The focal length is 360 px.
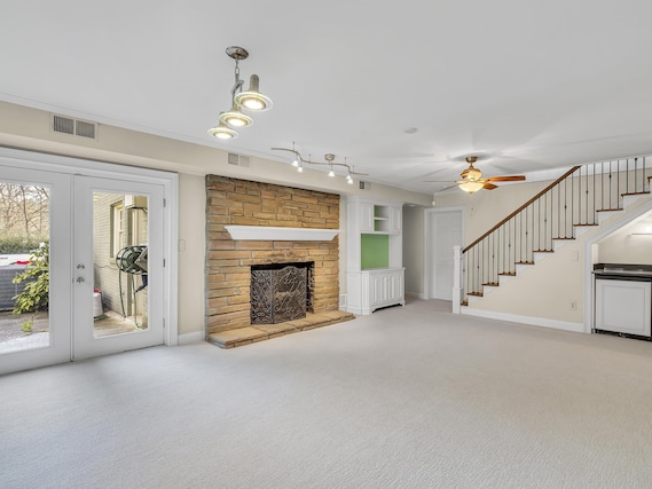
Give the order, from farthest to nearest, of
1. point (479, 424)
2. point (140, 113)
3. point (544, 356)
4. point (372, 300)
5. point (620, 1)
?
1. point (372, 300)
2. point (544, 356)
3. point (140, 113)
4. point (479, 424)
5. point (620, 1)

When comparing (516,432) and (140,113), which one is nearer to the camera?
(516,432)

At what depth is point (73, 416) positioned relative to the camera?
2818mm

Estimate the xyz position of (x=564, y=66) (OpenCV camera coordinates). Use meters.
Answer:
(1.64, -1.22, 2.40)

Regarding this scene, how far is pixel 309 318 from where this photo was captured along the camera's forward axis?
5.84 m

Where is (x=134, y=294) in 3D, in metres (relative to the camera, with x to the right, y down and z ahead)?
(-2.37, 0.63, 4.55)

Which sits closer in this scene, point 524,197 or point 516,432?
point 516,432

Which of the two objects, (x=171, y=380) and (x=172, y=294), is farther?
(x=172, y=294)

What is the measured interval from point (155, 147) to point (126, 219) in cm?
104

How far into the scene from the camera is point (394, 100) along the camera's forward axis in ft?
9.97

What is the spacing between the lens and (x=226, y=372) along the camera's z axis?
12.1ft

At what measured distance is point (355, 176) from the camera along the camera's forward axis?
619 centimetres

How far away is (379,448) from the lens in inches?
90.7

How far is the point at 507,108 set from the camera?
3136 mm

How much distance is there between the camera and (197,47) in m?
2.27

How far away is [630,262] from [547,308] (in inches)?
58.4

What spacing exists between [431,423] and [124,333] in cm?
370

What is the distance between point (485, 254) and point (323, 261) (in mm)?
3478

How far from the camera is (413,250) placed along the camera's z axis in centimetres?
880

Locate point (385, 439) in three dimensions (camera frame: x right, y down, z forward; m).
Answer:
(0.41, 1.32, 2.41)

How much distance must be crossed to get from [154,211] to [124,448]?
116 inches

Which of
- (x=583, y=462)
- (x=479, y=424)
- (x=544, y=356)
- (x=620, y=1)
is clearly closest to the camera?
(x=620, y=1)

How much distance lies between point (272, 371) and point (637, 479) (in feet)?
9.50
